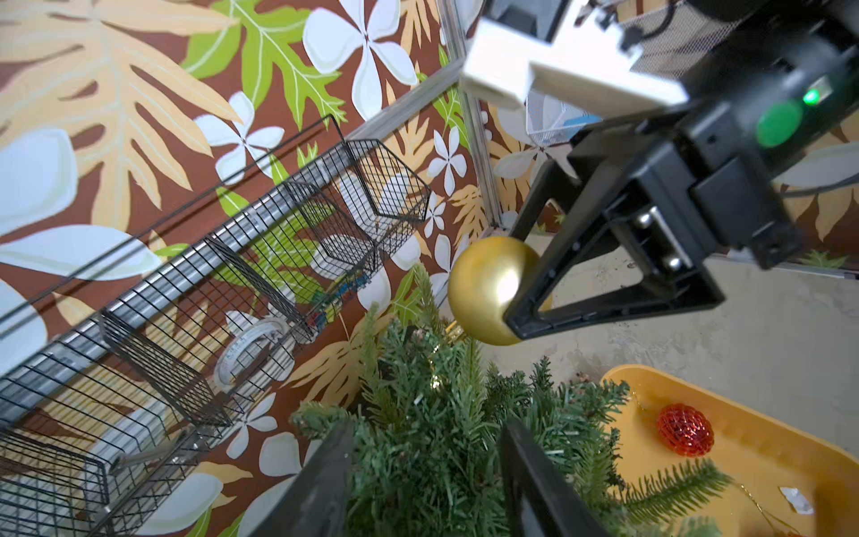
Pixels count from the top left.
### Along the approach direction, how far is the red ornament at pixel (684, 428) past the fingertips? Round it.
18 cm.

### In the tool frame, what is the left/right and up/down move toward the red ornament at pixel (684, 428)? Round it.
Right: 31 cm / down: 24 cm.

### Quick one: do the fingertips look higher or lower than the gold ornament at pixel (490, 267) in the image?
Lower.

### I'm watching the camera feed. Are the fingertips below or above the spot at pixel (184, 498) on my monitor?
Above.

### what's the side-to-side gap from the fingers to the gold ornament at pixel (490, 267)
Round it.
Right: 3 cm.

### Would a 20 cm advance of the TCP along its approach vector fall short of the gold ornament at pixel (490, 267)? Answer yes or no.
No.

